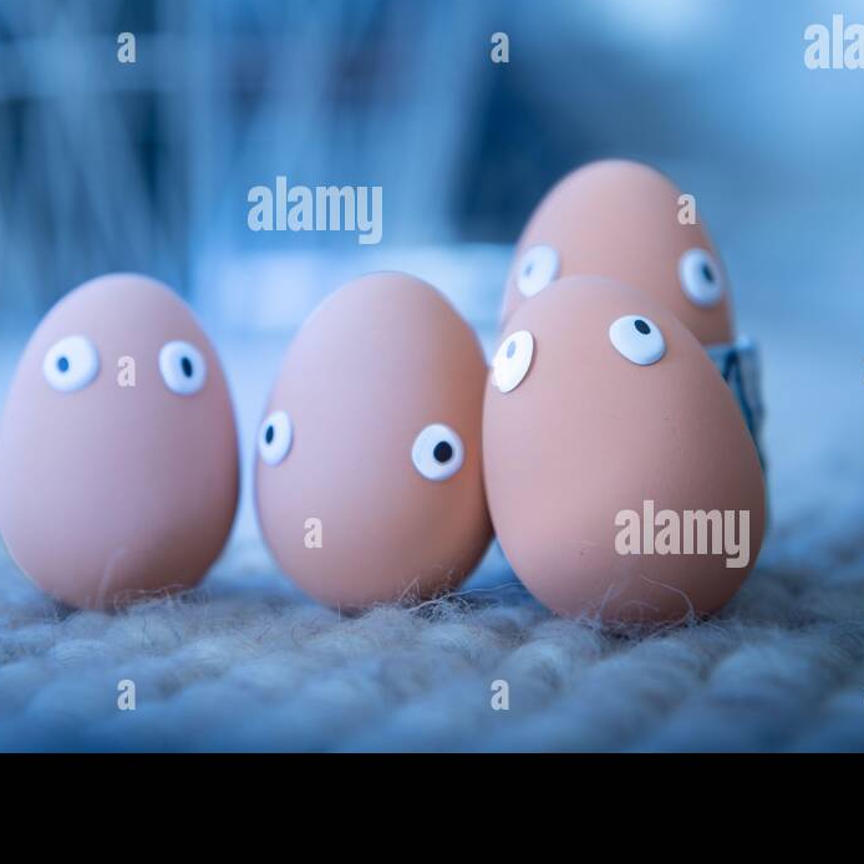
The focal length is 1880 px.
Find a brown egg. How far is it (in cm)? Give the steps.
Position in the image: (616, 458)
Edges: (555, 283), (675, 616)
Span in pixels = √((675 - 555)² + (616 - 283)²) = 354 px
Physical span ≈ 5.6 cm
Depth = focal length · physical span / span in pixels = 1880 · 5.6 / 354 = 29.7 cm
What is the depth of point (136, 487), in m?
0.31
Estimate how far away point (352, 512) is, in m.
0.30
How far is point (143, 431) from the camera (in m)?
0.31
